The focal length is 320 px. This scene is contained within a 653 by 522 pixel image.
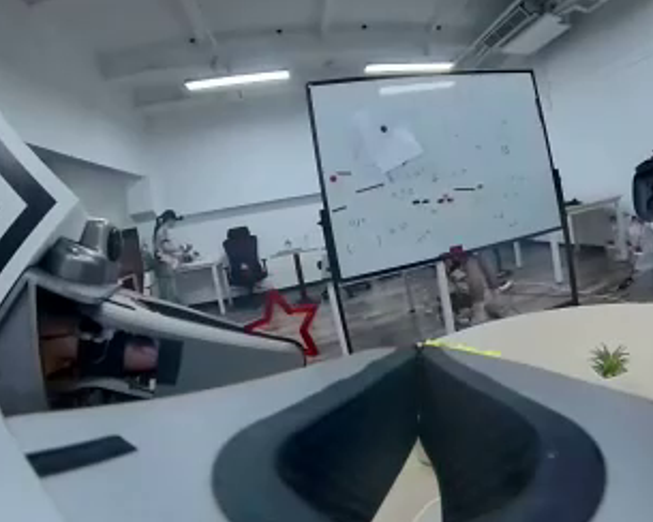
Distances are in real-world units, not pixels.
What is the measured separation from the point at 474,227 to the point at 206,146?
4.163m

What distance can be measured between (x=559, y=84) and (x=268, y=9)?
11.754 ft

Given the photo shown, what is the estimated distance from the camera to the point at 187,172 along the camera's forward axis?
4522 mm

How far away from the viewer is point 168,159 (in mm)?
4499

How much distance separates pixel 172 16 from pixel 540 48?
14.469 feet

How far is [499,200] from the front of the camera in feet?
4.362

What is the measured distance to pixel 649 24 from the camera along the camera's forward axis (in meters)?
1.419

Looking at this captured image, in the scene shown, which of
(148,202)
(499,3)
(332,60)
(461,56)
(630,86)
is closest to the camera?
(630,86)

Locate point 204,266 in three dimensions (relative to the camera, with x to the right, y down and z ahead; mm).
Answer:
(-1578, 96, 4357)

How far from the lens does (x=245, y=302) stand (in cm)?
480.2

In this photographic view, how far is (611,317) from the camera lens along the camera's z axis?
1.926ft

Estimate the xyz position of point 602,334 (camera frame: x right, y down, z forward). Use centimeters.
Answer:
(58.0, 19.7, 54.8)

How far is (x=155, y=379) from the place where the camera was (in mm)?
141

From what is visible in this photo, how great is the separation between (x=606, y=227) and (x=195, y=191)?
5223mm

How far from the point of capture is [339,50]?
3397 millimetres

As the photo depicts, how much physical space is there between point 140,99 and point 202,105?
90.9 cm

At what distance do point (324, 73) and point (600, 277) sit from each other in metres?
4.216

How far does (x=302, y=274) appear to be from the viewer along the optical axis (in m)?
4.373

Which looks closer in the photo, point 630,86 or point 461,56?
point 630,86

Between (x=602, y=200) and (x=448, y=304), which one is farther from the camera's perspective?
(x=602, y=200)

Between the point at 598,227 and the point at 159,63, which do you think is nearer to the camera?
the point at 598,227

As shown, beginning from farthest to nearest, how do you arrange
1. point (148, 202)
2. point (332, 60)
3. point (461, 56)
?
point (148, 202), point (332, 60), point (461, 56)

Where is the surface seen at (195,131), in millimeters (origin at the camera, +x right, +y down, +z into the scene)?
(-1924, -1729, 4428)
